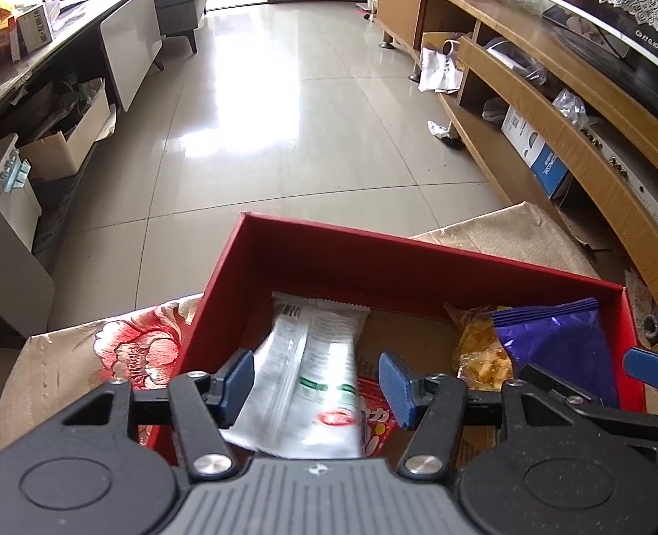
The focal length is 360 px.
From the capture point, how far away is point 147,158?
796 millimetres

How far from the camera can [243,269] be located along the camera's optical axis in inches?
8.75

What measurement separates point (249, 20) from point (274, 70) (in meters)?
0.813

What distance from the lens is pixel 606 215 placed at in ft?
1.216

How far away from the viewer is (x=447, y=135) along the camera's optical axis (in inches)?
33.94

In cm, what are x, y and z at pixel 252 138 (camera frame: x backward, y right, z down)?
(-85.2, -19.1, -32.6)

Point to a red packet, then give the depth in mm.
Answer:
(375,427), 191 mm

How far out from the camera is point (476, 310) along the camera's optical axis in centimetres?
23.2

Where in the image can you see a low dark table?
(24, 64)

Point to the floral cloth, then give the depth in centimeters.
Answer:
(136,345), 23.4 centimeters

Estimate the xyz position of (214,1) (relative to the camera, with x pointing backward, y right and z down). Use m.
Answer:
(-1.954, -0.794, -1.897)

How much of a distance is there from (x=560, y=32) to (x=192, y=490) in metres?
0.882

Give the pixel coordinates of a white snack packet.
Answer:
(310, 374)

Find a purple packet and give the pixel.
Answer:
(556, 349)

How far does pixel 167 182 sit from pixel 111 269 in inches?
9.91

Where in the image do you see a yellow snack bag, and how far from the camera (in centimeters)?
(479,349), 19.6 centimeters

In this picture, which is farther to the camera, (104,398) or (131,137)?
(131,137)

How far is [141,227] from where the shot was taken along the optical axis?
658 millimetres

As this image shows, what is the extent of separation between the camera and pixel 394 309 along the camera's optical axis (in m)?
0.255

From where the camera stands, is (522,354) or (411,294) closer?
(522,354)

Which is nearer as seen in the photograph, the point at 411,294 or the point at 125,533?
the point at 125,533

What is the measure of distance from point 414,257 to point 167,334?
0.180 m

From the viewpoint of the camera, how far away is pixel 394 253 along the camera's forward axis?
0.717 feet
